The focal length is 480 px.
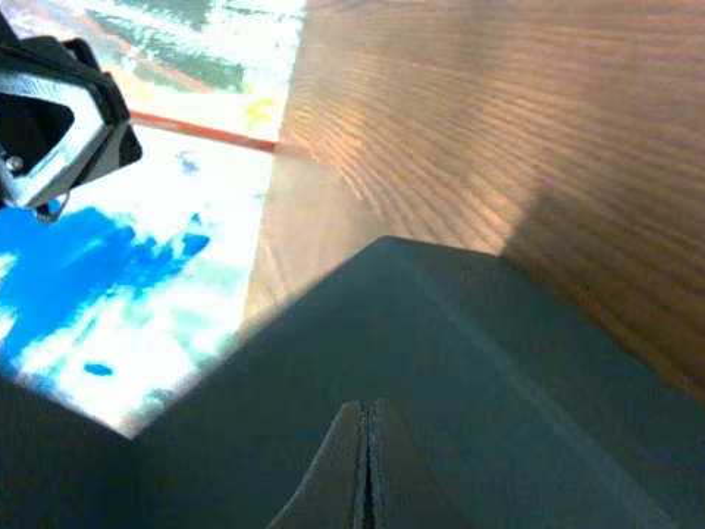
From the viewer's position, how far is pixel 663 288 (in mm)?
195

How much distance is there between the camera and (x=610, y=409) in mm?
157

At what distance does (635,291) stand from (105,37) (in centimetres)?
85.4

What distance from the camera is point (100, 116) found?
0.18 m

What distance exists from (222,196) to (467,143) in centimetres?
68.8

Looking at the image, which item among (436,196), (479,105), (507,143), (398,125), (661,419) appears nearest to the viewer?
(661,419)

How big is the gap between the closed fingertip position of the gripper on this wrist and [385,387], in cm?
9.7

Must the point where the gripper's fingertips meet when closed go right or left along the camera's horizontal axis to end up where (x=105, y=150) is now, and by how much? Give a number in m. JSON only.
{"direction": "left", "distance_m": 0.106}

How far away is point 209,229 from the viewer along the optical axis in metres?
0.95

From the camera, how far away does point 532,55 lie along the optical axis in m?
0.28

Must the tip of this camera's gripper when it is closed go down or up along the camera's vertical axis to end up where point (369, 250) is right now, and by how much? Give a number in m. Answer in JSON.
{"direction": "up", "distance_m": 0.042}

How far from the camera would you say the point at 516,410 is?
6.10 inches

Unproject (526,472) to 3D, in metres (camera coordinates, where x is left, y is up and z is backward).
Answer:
(-0.052, -0.062, -0.140)

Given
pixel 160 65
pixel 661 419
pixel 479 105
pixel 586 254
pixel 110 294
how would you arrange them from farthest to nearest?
1. pixel 110 294
2. pixel 160 65
3. pixel 479 105
4. pixel 586 254
5. pixel 661 419

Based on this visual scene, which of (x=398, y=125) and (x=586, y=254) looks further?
(x=398, y=125)

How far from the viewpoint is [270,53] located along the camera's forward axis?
2.779 feet

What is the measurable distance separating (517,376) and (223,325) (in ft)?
3.14

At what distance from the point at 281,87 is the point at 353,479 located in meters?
0.89

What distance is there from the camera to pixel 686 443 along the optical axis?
15.0cm

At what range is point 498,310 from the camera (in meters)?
0.21

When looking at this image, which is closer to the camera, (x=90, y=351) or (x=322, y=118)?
(x=322, y=118)

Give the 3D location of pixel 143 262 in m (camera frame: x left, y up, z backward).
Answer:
(0.410, 0.005, -0.940)

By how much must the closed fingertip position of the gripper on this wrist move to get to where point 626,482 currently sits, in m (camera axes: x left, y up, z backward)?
(-0.071, -0.024, -0.030)

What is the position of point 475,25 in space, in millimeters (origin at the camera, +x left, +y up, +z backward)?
(-88, 172, -339)

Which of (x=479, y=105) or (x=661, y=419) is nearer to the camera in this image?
(x=661, y=419)

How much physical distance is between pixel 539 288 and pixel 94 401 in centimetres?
106.0

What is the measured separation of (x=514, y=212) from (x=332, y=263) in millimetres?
296
